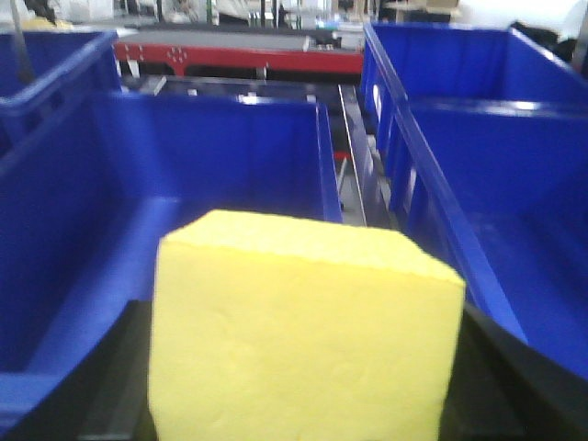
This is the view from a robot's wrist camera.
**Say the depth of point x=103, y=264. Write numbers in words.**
Five hundred eighty-five millimetres.

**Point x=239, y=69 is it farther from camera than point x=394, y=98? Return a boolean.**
True

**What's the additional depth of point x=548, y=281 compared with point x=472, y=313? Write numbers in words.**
Five hundred four millimetres.

